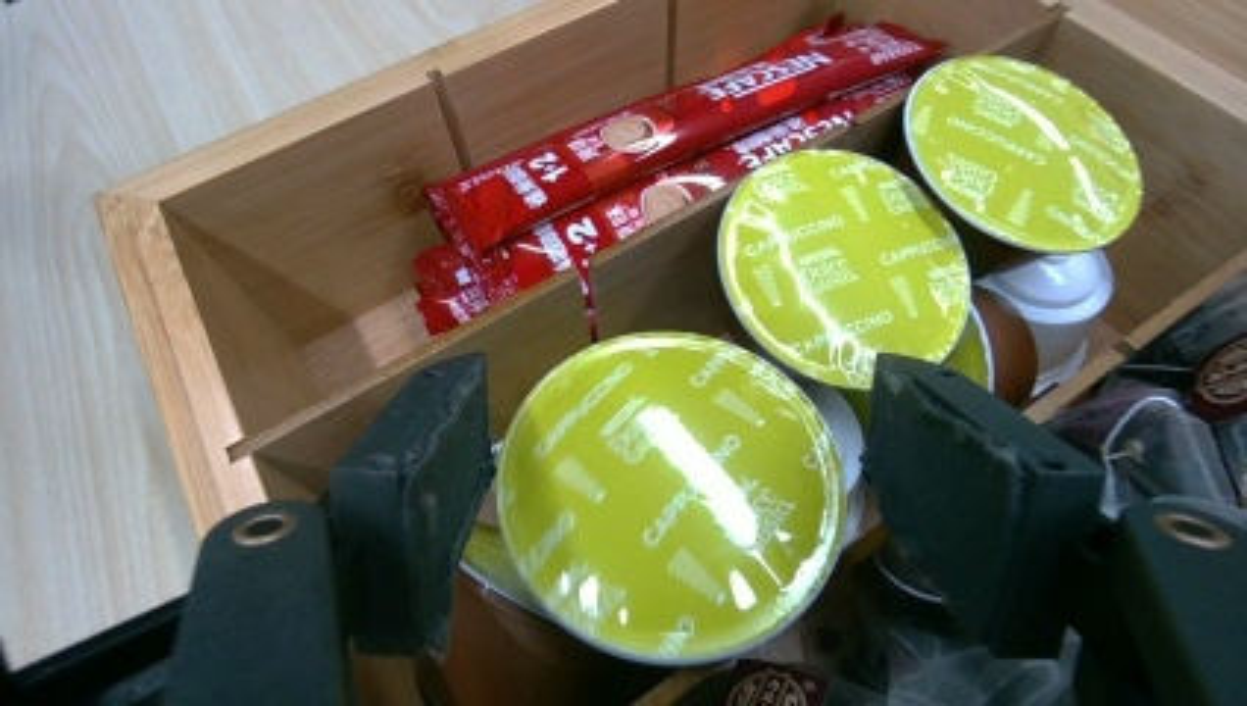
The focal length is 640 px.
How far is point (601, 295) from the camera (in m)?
0.134
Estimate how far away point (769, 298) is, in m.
0.123
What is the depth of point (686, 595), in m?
0.075
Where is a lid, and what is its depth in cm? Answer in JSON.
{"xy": [842, 257], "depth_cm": 12.7}
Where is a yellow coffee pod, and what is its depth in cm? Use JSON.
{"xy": [672, 478], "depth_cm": 8.1}
